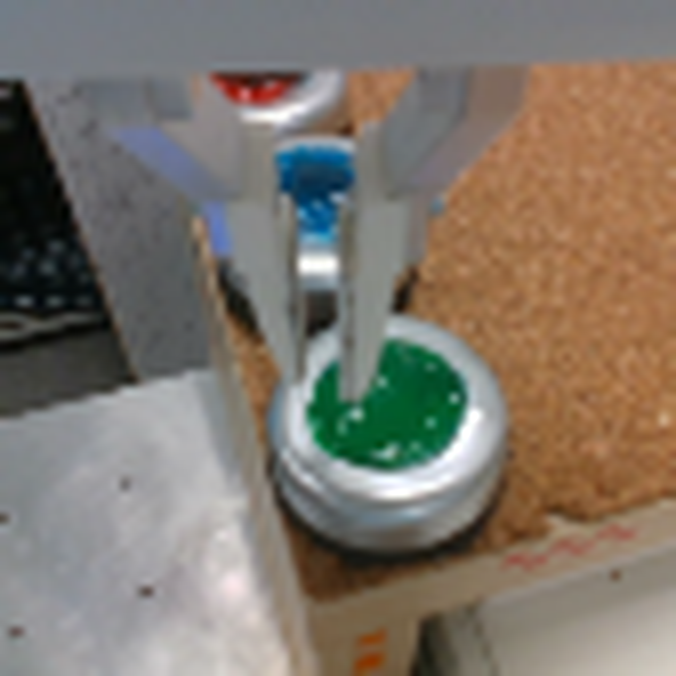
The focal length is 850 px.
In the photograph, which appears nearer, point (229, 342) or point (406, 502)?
point (406, 502)

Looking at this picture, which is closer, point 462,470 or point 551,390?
point 462,470

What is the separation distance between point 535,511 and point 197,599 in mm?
513

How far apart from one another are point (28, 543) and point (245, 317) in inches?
20.76

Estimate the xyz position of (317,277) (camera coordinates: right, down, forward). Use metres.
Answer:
(-0.009, -0.019, 0.263)

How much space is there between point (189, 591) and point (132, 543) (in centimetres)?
6.8

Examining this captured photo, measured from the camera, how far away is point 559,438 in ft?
0.875

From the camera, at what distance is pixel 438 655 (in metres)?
0.348

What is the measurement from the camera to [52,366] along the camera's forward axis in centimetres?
179.9

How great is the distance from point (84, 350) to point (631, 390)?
1677mm

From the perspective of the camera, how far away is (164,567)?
72.0cm

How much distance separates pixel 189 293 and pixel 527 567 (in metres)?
1.240

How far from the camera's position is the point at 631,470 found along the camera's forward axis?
26.0cm

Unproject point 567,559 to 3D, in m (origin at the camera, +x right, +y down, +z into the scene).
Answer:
(0.070, 0.070, 0.269)

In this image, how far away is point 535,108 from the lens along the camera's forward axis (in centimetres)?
35.9

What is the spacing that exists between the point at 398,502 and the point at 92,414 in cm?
63.7

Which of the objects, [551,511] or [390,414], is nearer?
[390,414]

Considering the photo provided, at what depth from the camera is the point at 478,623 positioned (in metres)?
0.343

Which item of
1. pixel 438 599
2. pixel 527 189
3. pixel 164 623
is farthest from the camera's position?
pixel 164 623

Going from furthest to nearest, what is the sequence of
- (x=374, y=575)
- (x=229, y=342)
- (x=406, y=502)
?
(x=229, y=342) > (x=374, y=575) > (x=406, y=502)

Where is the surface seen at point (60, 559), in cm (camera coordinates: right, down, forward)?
(-24.2, 18.7, 72.4)

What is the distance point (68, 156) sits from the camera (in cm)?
119.1

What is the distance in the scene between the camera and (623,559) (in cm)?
35.8
